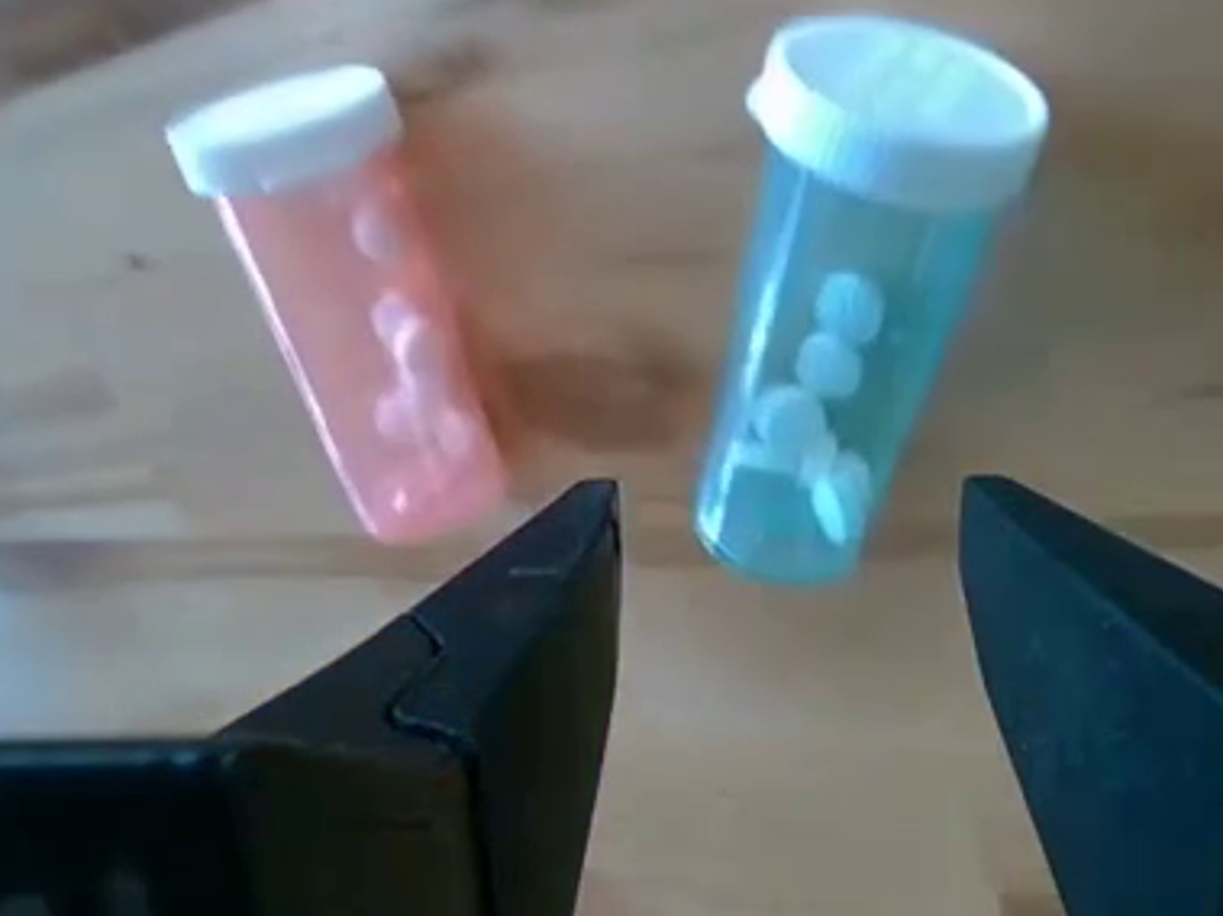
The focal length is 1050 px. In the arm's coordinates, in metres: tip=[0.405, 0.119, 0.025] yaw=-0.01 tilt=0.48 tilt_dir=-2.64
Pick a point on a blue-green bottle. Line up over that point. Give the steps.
Blue-green bottle: pixel (847, 311)
Going straight down, the gripper lands at: (844, 456)
Offset right in the picture ≈ -0.001 m
Offset up in the picture ≈ 0.019 m
Picture right, in the arm's axes = (cos(yaw), sin(yaw)) = (cos(-0.01), sin(-0.01)) = (1.000, -0.010)
Picture up, in the arm's axes = (-sin(yaw), cos(yaw)) = (0.010, 1.000)
Move = offset right * picture right + offset up * picture up = -0.001 * (1.000, -0.010) + 0.019 * (0.010, 1.000) = (-0.001, 0.019) m
Goal = tip + move = (0.405, 0.119) + (-0.001, 0.019) = (0.404, 0.138) m
Distance to move = sqrt((-0.001)^2 + 0.019^2) = 0.019 m
Lined up already (within 0.02 m)? 0.019 < 0.02, so yes
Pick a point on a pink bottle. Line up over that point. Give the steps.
Pink bottle: pixel (343, 298)
Going straight down, the gripper lands at: (844, 456)
Offset right in the picture ≈ -0.072 m
Offset up in the picture ≈ 0.002 m
Picture right, in the arm's axes = (cos(yaw), sin(yaw)) = (cos(-0.01), sin(-0.01)) = (1.000, -0.010)
Picture up, in the arm's axes = (-sin(yaw), cos(yaw)) = (0.010, 1.000)
Move = offset right * picture right + offset up * picture up = -0.072 * (1.000, -0.010) + 0.002 * (0.010, 1.000) = (-0.072, 0.003) m
Goal = tip + move = (0.405, 0.119) + (-0.072, 0.003) = (0.333, 0.122) m
Distance to move = sqrt((-0.072)^2 + 0.003^2) = 0.072 m
Lined up already (within 0.02 m)? 0.072 >= 0.02, so no
